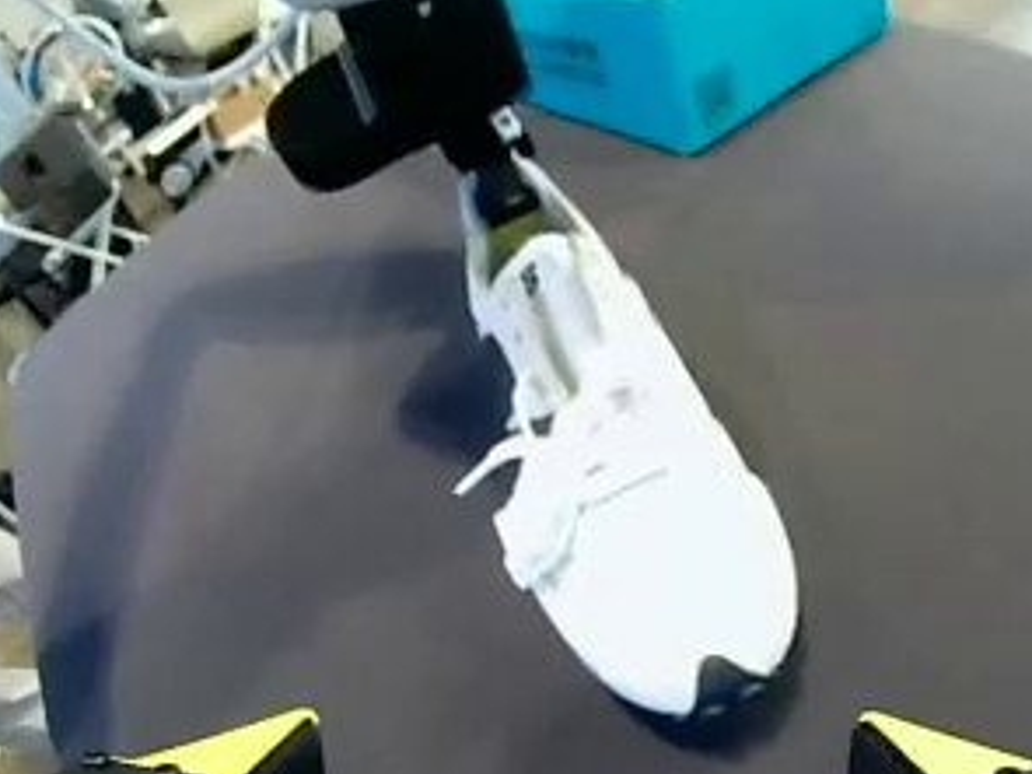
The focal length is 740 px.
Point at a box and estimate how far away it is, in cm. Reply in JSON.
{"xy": [669, 68], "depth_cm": 47.7}
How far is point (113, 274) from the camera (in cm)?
78.4
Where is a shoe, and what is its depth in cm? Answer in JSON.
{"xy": [638, 527], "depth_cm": 26.7}
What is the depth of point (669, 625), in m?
0.252
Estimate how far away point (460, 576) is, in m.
0.375
